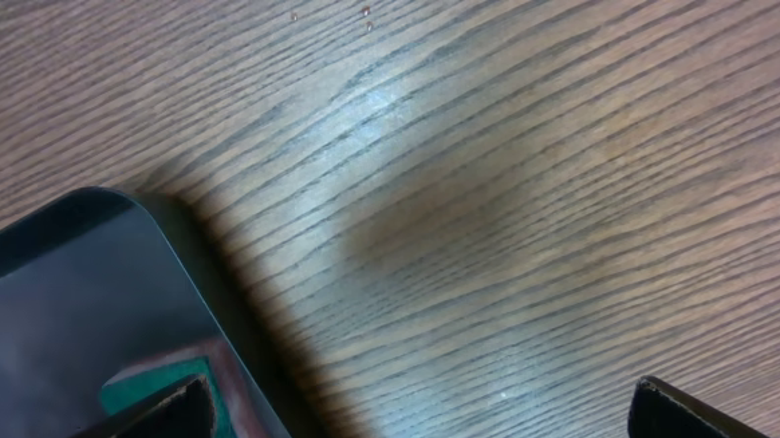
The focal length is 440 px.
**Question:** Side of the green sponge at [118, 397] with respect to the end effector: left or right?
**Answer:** Left for the green sponge at [118, 397].

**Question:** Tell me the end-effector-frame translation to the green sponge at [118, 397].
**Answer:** It's 5.8 in left, 3.4 in down and 3.4 in forward in the gripper's frame.

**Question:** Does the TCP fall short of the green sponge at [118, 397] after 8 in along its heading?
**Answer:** no

